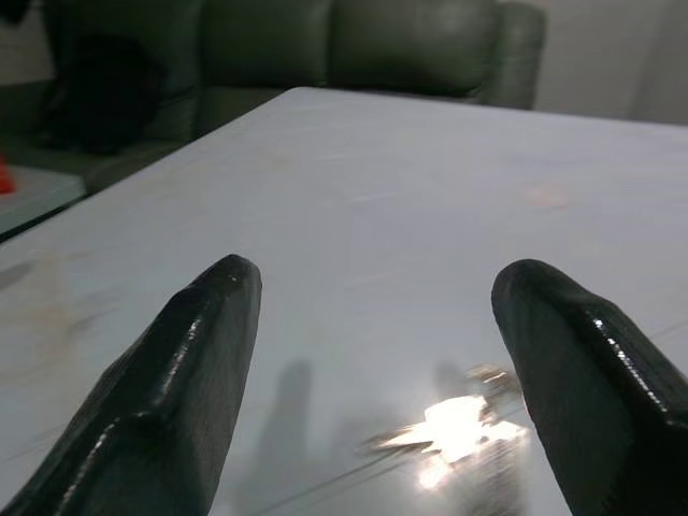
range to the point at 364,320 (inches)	9.0
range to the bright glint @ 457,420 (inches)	6.9
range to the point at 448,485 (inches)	6.0
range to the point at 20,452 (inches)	6.2
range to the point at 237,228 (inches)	12.5
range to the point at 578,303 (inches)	2.9
